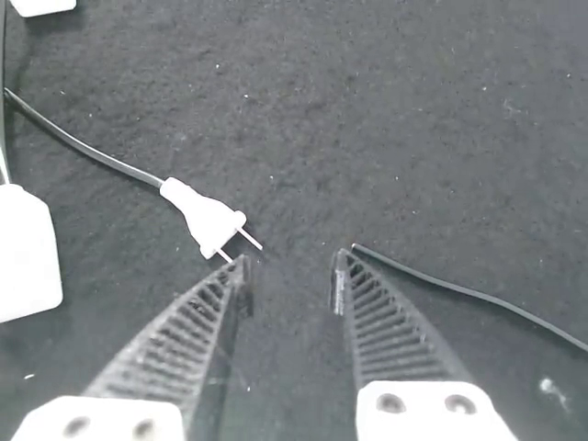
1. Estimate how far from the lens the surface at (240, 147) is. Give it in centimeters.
The surface at (240, 147) sits about 20.1 cm away.
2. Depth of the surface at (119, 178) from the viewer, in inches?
Somewhere near 7.7 in.
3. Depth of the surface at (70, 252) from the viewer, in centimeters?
18.5 cm.
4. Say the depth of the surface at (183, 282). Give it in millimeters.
Looks like 181 mm.
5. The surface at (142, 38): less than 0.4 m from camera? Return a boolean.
True
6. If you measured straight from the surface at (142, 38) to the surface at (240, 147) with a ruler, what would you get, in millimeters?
Roughly 82 mm in a straight line.
